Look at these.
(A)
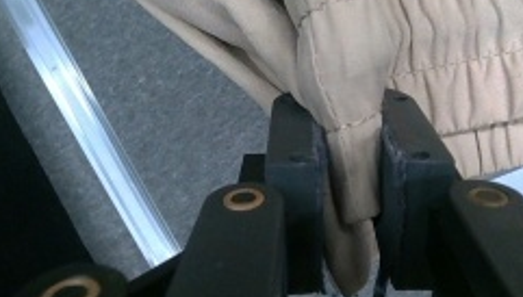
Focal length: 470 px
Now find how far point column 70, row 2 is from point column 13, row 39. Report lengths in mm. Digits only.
142

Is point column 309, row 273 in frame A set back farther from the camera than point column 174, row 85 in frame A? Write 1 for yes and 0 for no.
0

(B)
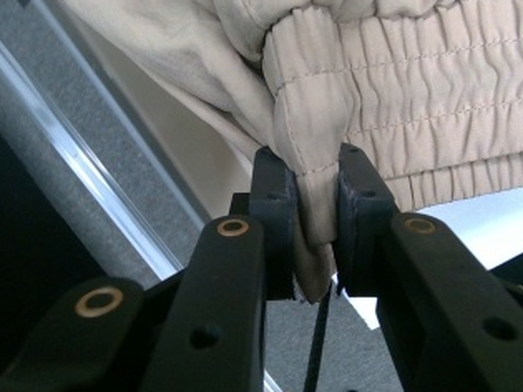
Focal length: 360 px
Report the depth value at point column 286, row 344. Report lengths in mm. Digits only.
1100

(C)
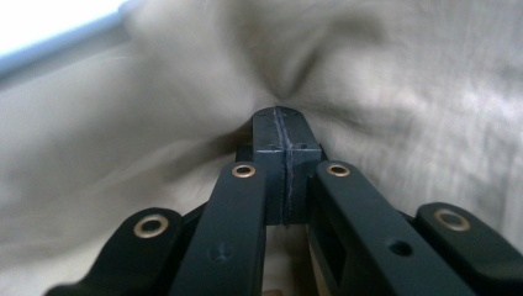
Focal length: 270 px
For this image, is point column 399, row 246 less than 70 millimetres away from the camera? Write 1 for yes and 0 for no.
1

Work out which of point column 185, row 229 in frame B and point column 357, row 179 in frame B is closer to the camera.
point column 357, row 179 in frame B

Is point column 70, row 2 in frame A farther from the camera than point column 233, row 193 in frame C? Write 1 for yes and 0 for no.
1

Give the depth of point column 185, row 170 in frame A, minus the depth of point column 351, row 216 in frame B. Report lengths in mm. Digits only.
911

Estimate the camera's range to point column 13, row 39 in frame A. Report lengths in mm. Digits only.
1012

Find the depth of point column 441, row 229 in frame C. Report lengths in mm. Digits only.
58

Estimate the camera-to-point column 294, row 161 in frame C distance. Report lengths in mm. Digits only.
89

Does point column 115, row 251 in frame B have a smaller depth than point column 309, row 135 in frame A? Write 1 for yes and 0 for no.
0

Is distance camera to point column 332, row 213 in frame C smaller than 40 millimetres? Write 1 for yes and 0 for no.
0

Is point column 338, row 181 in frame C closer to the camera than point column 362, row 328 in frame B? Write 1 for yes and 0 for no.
1

